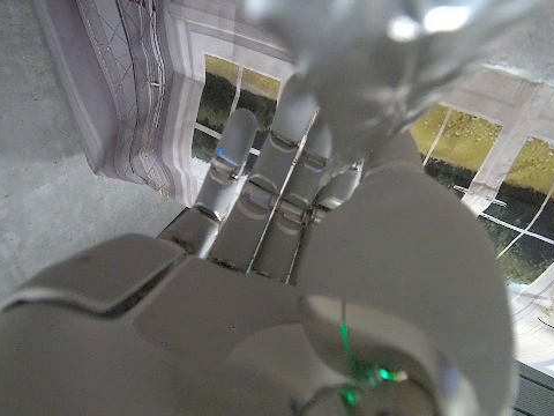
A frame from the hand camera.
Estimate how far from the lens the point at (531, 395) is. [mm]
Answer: Its depth is about 1115 mm.
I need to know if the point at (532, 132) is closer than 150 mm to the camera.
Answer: No
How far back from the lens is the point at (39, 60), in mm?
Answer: Estimated at 648 mm.
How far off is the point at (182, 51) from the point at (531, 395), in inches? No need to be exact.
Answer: It comes to 74 in.
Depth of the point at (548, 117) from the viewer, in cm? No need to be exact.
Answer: 34 cm from the camera.
